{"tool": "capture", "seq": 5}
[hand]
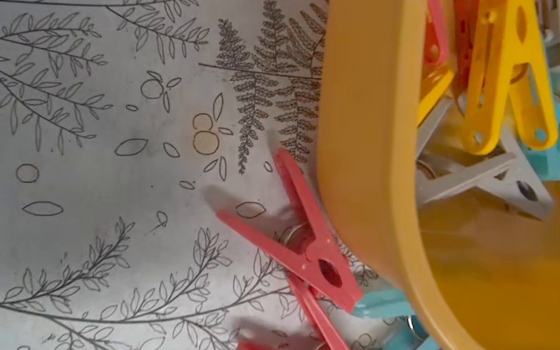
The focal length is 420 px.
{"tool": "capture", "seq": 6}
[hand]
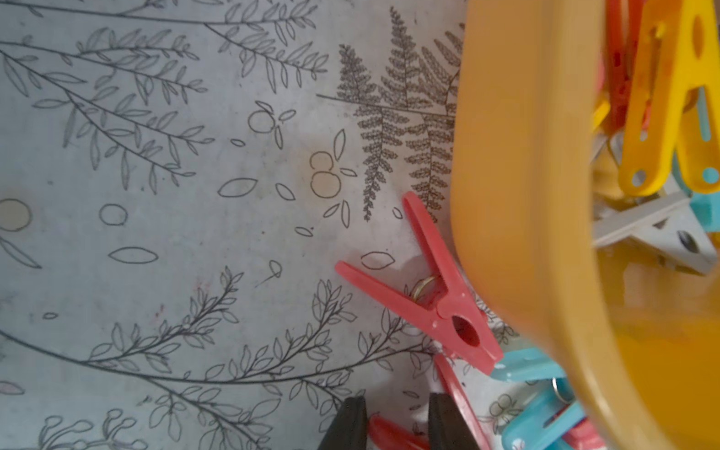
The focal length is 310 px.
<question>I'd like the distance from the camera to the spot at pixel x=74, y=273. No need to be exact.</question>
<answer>I'd say 9 centimetres.</answer>
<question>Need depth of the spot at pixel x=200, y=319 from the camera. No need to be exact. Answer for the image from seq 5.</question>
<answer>Depth: 14 centimetres.</answer>
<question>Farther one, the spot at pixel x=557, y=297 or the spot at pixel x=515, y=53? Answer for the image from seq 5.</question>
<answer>My answer is the spot at pixel x=557, y=297.</answer>
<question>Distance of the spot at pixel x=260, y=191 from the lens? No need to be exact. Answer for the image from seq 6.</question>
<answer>Roughly 9 centimetres.</answer>
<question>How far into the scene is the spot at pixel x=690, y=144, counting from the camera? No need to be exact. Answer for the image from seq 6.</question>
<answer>8 centimetres from the camera.</answer>
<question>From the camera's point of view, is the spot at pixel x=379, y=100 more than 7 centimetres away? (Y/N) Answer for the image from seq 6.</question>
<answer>Y.</answer>
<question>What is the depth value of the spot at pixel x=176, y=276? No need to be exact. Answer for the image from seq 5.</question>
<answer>Its depth is about 14 centimetres.</answer>
